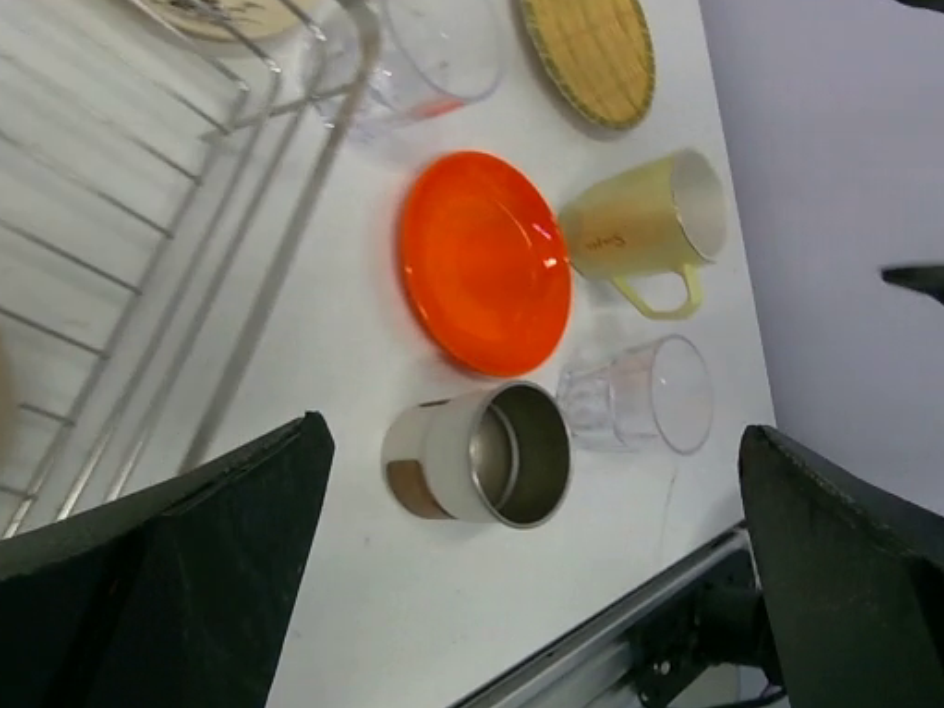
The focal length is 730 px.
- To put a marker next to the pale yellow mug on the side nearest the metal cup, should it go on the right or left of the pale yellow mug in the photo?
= left
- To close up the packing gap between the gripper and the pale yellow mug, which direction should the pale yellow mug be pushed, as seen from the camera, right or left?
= left
